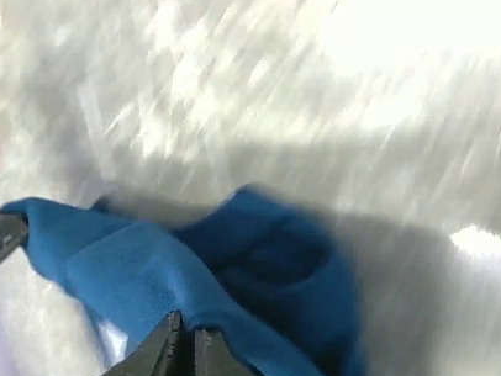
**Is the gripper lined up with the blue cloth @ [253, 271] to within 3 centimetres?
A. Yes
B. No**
B

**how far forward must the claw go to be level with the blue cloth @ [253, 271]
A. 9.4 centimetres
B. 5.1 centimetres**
B

